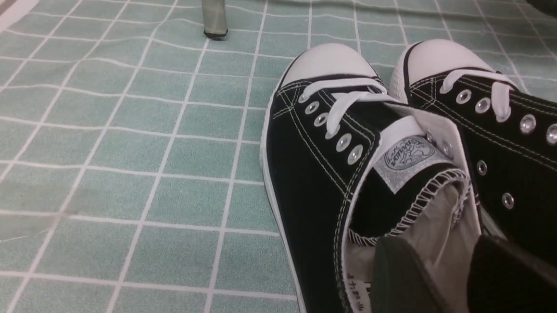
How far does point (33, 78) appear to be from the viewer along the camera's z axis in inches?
13.98

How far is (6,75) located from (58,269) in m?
0.207

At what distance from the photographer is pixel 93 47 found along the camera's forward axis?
1.293ft

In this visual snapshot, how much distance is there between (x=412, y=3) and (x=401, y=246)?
0.456 metres

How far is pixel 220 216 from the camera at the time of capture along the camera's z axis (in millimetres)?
264

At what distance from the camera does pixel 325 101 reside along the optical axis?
255 millimetres

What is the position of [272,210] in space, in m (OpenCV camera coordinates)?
(-0.003, 0.034, 0.269)

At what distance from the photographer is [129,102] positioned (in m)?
0.339

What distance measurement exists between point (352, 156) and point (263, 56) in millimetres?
219

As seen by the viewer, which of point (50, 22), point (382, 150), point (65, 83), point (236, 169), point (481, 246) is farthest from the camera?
point (50, 22)

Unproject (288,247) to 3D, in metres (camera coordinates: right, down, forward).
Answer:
(0.006, 0.051, 0.244)

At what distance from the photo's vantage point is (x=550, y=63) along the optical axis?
41.8 cm

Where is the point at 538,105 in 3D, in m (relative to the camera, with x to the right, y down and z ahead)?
(0.129, -0.025, 0.219)

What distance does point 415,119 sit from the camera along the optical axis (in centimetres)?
20.3

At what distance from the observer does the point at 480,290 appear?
0.362 feet

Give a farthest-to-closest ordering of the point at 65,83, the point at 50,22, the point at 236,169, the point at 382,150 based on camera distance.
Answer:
the point at 50,22 > the point at 65,83 > the point at 236,169 > the point at 382,150

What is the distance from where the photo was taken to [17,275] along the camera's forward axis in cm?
22.8

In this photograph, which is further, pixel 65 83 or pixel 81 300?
pixel 65 83

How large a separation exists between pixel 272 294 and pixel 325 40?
277 millimetres

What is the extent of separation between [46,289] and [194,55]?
0.782 ft

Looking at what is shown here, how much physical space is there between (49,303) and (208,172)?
11.8 cm

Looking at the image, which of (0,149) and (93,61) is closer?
(0,149)

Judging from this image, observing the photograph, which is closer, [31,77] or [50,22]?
[31,77]
